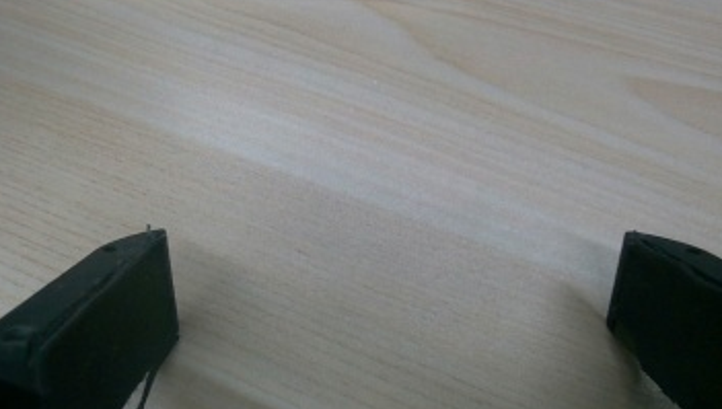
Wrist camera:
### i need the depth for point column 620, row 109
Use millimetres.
127 millimetres.

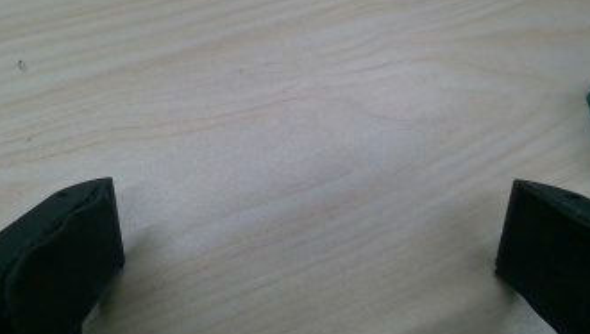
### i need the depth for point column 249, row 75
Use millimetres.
122 millimetres.

